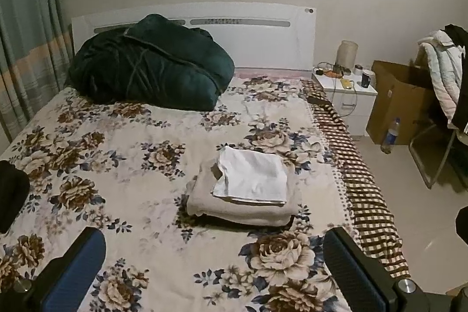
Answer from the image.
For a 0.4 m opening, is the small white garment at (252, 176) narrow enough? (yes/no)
Yes
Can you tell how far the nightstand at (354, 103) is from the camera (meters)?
1.63
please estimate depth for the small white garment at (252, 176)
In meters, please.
0.79
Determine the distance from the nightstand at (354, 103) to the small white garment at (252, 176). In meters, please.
1.26
